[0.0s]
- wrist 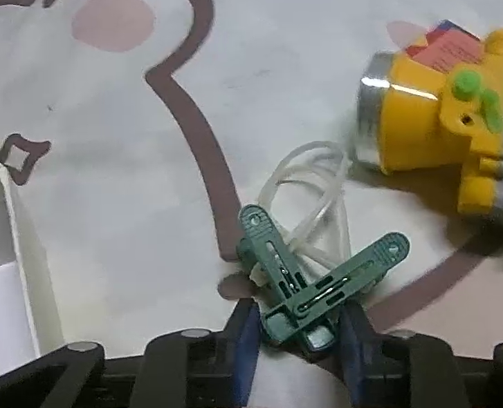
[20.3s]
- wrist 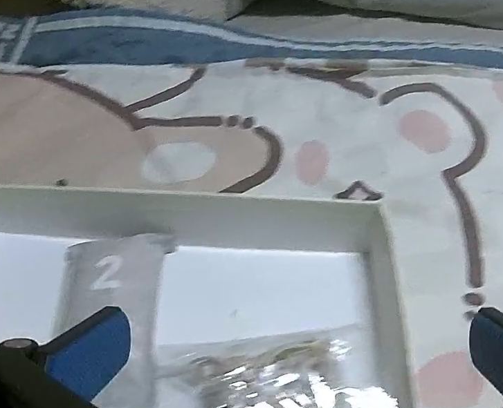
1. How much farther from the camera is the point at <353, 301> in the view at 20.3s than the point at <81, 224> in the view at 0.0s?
0.135 metres.
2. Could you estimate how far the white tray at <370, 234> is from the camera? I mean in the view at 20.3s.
Approximately 0.351 metres.
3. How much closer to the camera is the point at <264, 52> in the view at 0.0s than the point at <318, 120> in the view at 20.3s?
0.206 metres.
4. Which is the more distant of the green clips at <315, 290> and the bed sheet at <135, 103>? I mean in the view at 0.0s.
The bed sheet.
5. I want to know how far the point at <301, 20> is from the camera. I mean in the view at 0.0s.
Approximately 0.260 metres.
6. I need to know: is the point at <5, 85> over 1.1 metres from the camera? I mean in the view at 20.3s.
No.
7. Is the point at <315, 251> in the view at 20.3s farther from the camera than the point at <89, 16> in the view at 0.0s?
Yes.
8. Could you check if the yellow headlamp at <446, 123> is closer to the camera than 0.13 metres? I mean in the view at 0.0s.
No.
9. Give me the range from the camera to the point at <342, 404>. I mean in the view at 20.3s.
Approximately 0.264 metres.
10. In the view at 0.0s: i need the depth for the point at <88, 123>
Approximately 0.229 metres.
